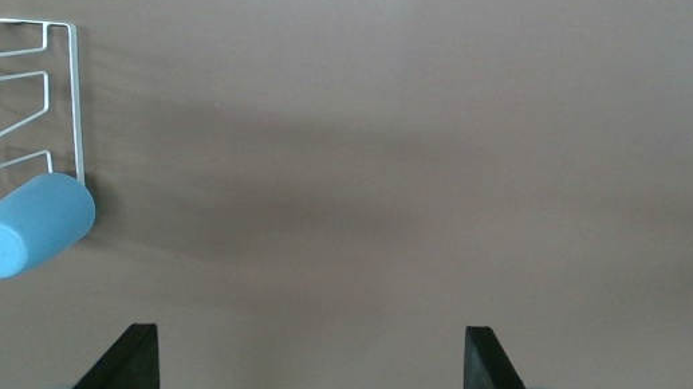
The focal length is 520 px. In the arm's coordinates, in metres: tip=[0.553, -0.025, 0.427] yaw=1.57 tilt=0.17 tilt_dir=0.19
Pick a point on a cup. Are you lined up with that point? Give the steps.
Cup: at (31, 226)
Spot straight below the gripper: (324, 97)
Error right in the picture ≈ -0.262 m
Error up in the picture ≈ -0.083 m
Picture right, in the arm's axes = (cos(yaw), sin(yaw)) = (cos(1.57), sin(1.57)) = (0.001, 1.000)
Picture up, in the arm's axes = (-sin(yaw), cos(yaw)) = (-1.000, 0.001)
Move = error right × picture right + error up × picture up = -0.262 × (0.001, 1.000) + (-0.083) × (-1.000, 0.001) = (0.083, -0.262) m
Target = tip + move = (0.553, -0.025) + (0.083, -0.262) = (0.636, -0.287) m
Length of the move = √(0.083² + (-0.262)²) = 0.275 m
Lined up (within 0.02 m)? 0.275 ≥ 0.02, so no
